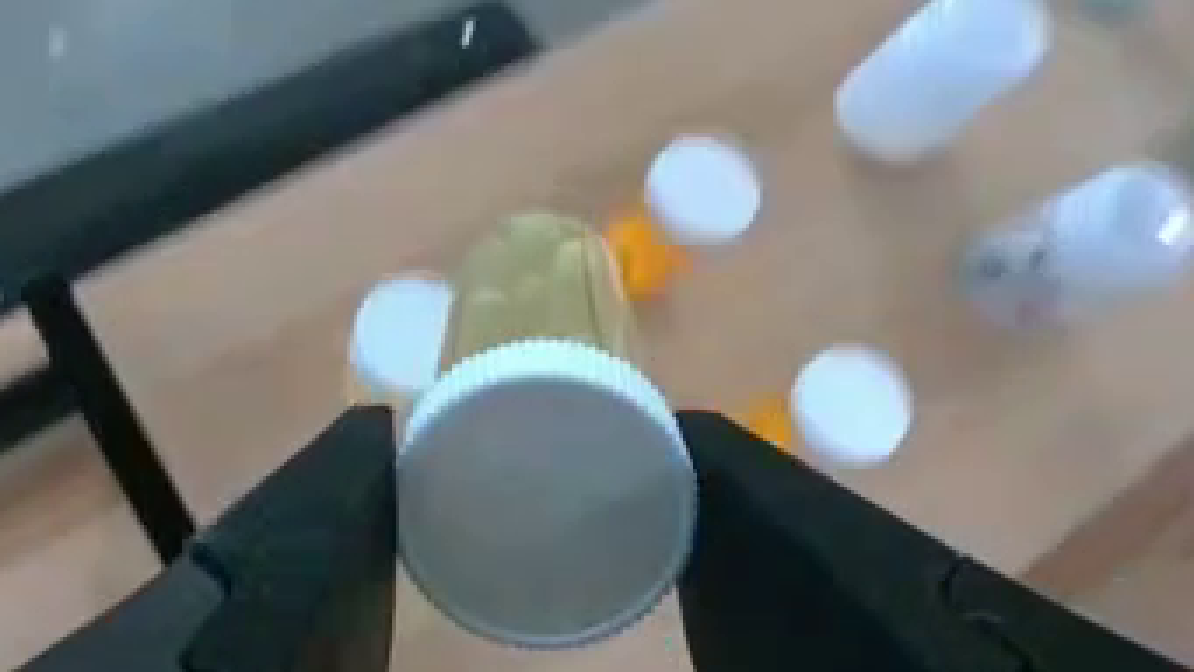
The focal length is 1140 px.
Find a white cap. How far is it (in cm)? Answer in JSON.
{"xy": [544, 491], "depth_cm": 9.5}
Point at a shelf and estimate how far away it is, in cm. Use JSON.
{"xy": [968, 435], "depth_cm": 32.4}
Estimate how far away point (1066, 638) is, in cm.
6.5
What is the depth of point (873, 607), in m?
0.069
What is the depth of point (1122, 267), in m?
0.321
